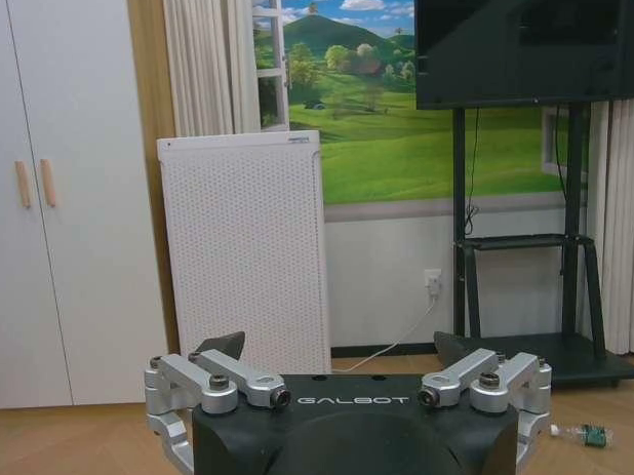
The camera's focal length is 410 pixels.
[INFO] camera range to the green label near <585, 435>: 129cm
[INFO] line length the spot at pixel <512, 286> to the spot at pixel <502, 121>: 79cm
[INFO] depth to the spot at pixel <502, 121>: 184cm
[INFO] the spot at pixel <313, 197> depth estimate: 140cm
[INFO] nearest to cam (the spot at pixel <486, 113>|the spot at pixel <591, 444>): The spot at pixel <591, 444>
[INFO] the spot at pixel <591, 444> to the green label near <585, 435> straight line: 3cm
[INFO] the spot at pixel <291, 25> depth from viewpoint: 181cm
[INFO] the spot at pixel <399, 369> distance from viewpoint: 185cm
